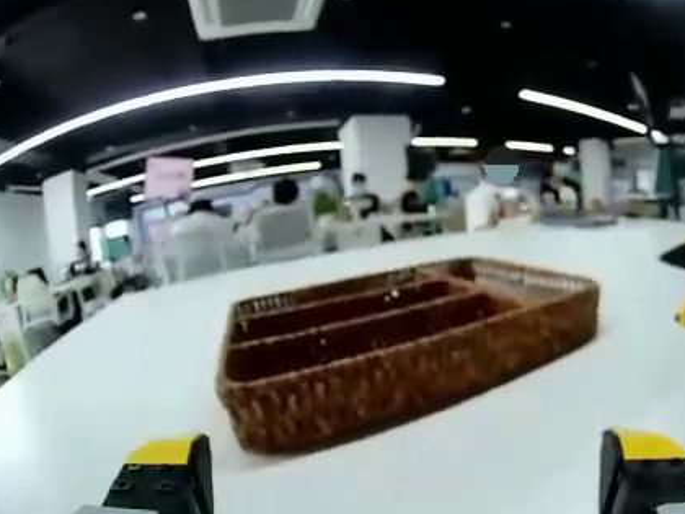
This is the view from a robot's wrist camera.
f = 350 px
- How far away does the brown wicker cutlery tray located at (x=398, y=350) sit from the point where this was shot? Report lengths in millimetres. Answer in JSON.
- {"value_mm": 214}
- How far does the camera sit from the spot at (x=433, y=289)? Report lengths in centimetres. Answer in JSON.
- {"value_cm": 40.2}
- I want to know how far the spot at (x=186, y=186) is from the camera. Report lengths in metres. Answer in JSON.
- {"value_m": 2.940}
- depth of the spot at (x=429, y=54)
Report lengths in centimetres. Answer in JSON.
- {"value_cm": 306.2}
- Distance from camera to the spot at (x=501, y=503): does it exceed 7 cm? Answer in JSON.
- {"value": true}
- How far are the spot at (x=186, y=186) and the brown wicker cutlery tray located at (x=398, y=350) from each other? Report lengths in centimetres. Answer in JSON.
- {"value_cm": 319.1}
